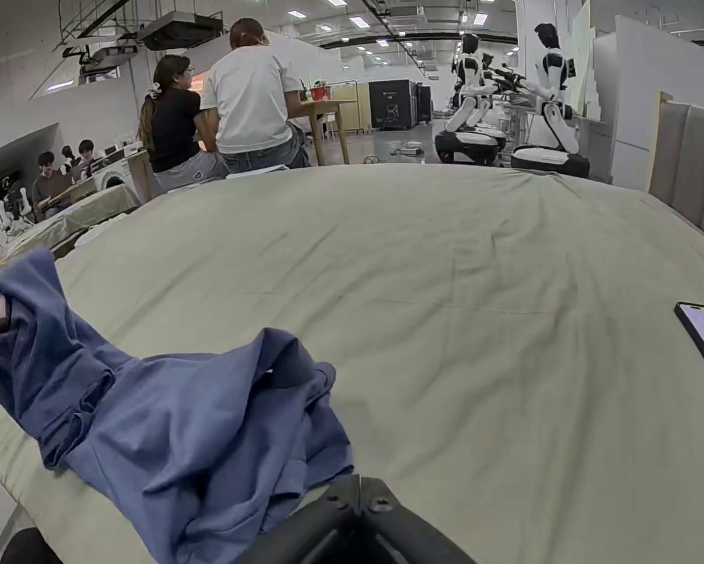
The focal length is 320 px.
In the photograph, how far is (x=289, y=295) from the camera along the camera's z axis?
0.36 metres

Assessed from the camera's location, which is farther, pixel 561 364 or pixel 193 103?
pixel 193 103

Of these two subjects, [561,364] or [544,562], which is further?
[561,364]

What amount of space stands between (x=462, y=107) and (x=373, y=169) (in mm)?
2947

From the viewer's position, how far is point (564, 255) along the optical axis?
38.9 cm

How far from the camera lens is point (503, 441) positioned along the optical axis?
17.5cm

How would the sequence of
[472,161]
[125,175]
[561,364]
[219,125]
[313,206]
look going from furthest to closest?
[472,161] > [125,175] > [219,125] > [313,206] > [561,364]

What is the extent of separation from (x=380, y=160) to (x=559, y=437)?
3.89 m

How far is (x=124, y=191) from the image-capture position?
184.1 centimetres

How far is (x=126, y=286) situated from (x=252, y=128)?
3.770 ft

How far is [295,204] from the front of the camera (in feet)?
2.27

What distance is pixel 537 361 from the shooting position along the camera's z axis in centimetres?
23.2

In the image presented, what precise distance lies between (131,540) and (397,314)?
0.970 ft

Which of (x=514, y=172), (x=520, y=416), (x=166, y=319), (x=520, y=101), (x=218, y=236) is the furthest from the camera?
(x=520, y=101)

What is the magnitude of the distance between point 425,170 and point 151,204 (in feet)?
3.49

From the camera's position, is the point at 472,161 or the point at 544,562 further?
the point at 472,161

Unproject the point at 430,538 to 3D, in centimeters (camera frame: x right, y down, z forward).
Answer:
(1.9, 6.1, 5.8)

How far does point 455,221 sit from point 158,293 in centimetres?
47.9

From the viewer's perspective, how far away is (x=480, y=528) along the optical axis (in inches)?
5.07

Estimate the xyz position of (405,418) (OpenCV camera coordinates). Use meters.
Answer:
(0.037, 0.093, 0.203)

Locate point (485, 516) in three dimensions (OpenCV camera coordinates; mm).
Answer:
(76, 129, 135)

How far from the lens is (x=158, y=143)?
1418 mm

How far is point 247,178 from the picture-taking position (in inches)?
44.76
